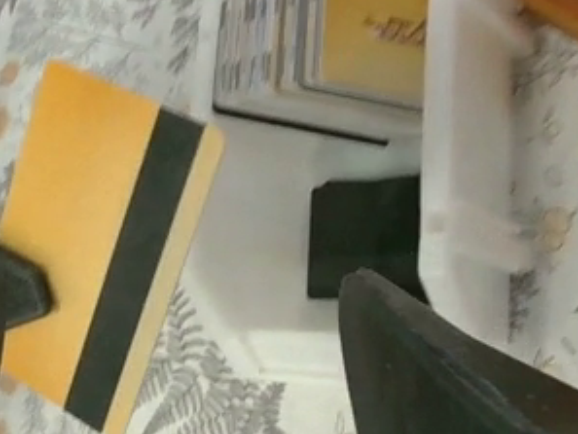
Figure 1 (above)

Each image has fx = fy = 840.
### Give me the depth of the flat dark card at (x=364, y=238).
0.383 metres

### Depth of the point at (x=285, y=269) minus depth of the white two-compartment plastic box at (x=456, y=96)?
0.098 metres

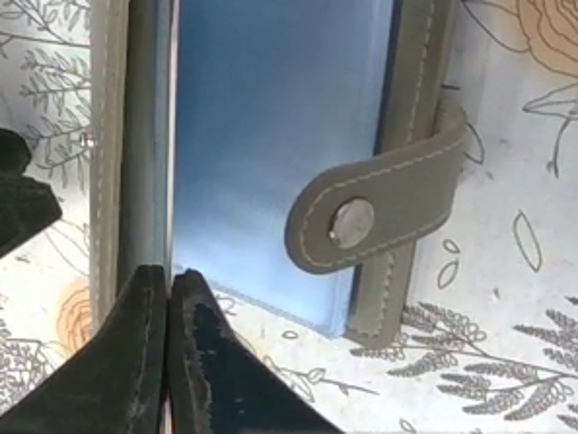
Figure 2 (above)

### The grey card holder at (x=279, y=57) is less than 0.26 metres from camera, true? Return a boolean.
true

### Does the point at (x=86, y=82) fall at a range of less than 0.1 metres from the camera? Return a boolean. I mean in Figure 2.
false

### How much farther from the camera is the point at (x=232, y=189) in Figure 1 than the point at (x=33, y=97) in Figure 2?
0.129 metres

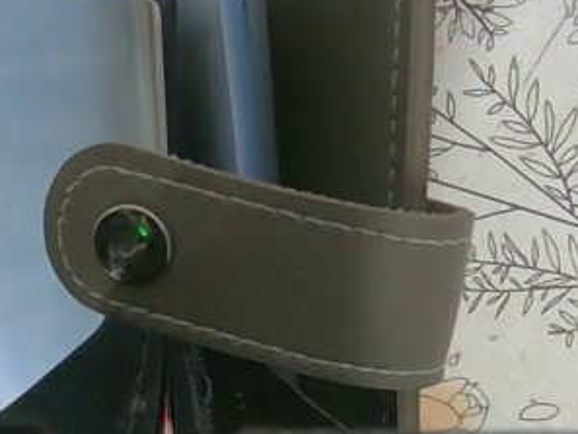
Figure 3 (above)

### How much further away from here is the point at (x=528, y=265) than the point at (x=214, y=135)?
0.058 metres

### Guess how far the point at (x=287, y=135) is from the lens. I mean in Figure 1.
0.392 metres

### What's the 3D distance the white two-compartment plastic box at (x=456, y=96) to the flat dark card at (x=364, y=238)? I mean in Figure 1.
0.104 metres

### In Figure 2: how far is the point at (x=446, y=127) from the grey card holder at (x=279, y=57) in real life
0.037 metres

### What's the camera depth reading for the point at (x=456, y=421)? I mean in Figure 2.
0.207 metres

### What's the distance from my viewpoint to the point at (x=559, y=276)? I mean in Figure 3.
0.188 metres

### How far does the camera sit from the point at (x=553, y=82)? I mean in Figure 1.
0.355 metres

